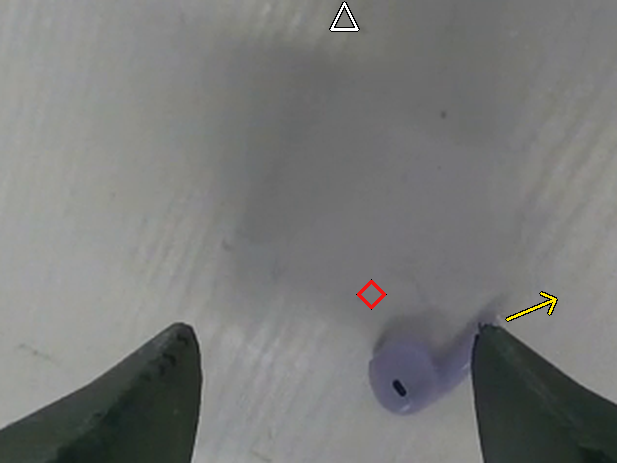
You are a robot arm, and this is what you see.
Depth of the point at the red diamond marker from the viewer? 169 mm, roughly.
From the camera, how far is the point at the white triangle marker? I'd estimate 152 mm.
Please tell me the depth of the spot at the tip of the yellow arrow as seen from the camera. Approximately 165 mm.
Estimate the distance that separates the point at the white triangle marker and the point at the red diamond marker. Approximately 60 mm.
